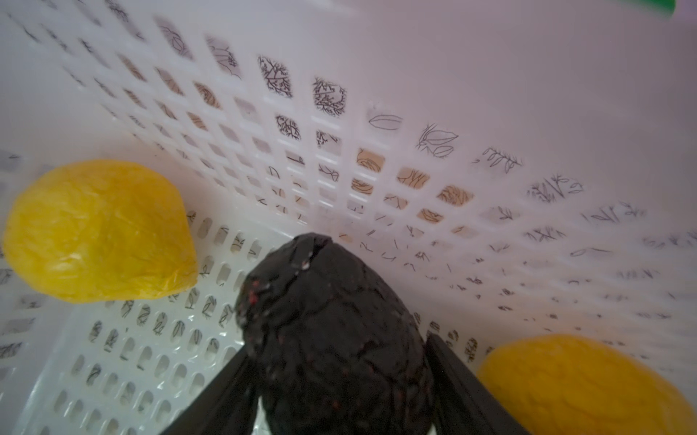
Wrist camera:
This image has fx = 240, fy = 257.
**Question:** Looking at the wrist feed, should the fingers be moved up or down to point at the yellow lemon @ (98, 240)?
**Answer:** Up from the camera's view.

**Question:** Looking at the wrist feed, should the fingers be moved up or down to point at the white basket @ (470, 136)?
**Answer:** Up from the camera's view.

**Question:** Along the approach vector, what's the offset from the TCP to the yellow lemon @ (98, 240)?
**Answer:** Roughly 0.6 cm.

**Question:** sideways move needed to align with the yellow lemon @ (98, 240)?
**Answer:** 7.9 cm left, more or less.

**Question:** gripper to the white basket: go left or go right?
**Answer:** For the white basket, it's right.

